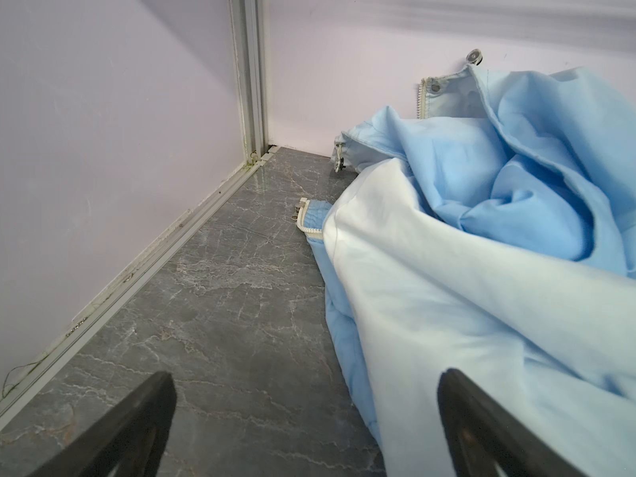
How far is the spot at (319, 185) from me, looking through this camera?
37.9 centimeters
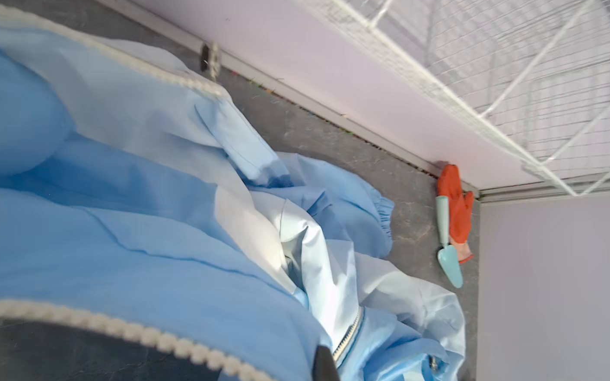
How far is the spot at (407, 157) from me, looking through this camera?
64.8 centimeters
